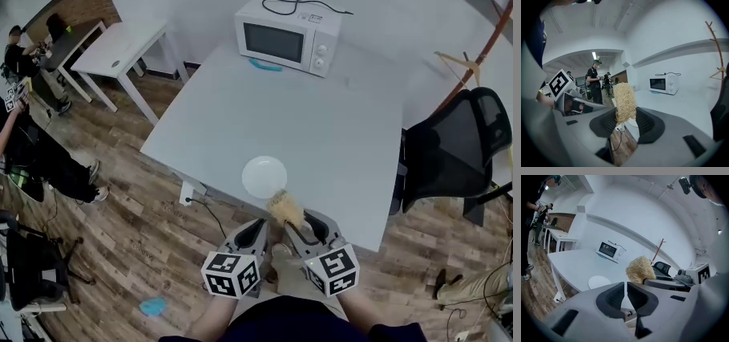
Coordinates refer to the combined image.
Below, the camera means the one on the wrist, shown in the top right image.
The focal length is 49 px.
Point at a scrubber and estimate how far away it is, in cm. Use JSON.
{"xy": [624, 101], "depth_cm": 10.2}
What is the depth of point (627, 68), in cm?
197.7
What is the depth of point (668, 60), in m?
0.776
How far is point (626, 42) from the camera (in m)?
1.744
